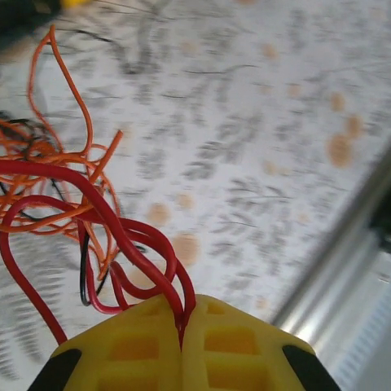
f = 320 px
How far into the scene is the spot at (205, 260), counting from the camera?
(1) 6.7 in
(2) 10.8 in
2
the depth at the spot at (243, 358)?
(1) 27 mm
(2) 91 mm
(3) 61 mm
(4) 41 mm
3
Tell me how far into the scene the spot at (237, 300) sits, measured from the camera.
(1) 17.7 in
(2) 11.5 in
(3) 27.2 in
2
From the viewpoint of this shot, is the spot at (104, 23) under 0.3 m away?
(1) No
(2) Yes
2
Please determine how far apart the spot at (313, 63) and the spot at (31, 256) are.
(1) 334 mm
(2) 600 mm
1
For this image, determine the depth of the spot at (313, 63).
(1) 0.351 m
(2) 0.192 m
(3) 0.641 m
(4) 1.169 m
1
